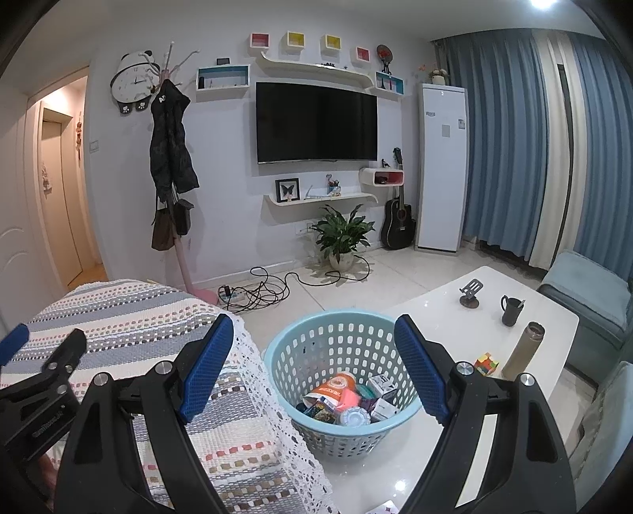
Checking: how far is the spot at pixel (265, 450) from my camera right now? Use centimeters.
16.8 cm.

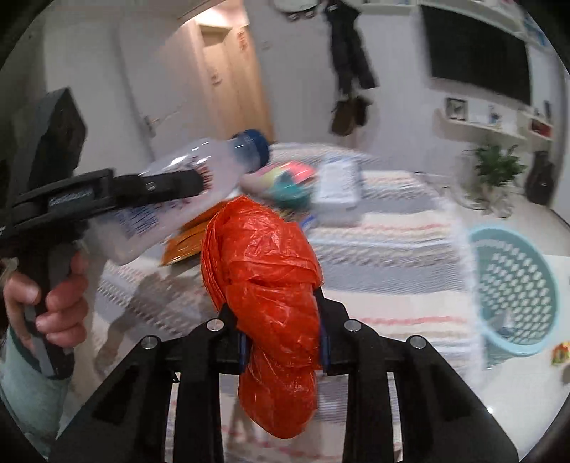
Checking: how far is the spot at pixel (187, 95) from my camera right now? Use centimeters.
165.4 cm.

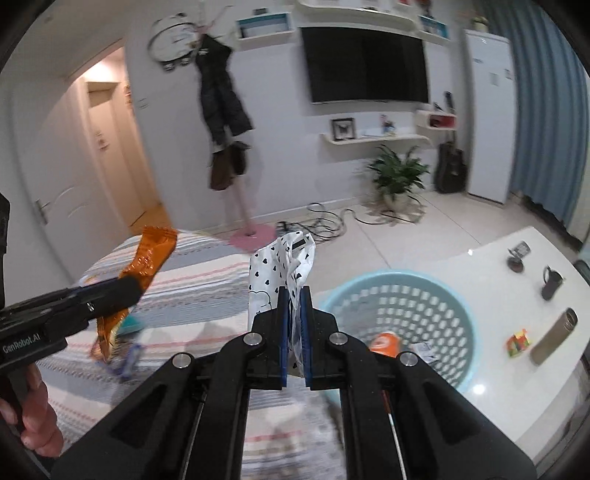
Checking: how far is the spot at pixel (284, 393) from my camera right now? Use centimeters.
18.4 cm.

